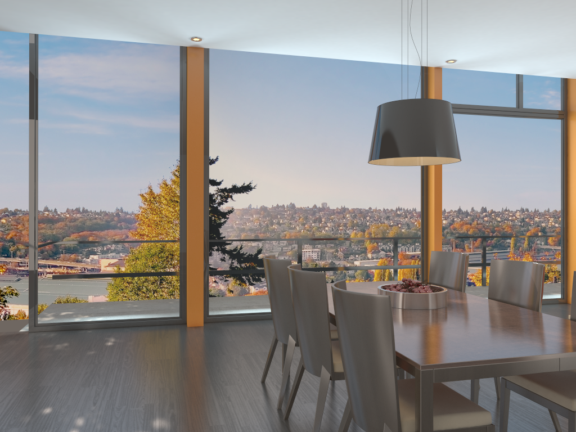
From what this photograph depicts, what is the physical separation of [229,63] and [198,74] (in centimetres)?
47

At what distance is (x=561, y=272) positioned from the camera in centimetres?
710

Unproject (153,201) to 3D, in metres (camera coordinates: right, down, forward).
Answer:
(-1.53, -0.12, 5.69)

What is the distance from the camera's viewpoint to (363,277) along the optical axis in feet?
20.8

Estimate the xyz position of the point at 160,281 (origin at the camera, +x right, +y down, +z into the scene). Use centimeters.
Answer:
(-146, 80, 571)

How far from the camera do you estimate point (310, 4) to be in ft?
14.6

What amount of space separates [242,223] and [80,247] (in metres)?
1.82

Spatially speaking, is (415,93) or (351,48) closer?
(351,48)

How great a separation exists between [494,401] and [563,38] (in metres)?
4.00

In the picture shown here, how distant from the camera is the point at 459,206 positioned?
21.9 feet

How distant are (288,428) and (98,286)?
11.0 ft

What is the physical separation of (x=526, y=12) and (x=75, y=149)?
188 inches

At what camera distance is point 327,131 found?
622 centimetres

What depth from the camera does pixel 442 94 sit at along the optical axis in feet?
21.8

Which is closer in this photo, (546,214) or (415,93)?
(415,93)

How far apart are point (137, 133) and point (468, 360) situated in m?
4.66

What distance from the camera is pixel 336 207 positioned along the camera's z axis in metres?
6.25

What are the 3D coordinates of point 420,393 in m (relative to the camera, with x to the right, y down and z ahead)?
(0.50, 0.68, 1.87)

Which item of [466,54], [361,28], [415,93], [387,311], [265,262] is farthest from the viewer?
[415,93]

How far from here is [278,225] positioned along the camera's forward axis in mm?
6058

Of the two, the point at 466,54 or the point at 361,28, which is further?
the point at 466,54

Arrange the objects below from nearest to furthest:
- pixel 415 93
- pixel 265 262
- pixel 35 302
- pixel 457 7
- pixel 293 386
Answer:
1. pixel 293 386
2. pixel 265 262
3. pixel 457 7
4. pixel 35 302
5. pixel 415 93

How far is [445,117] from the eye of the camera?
115 inches
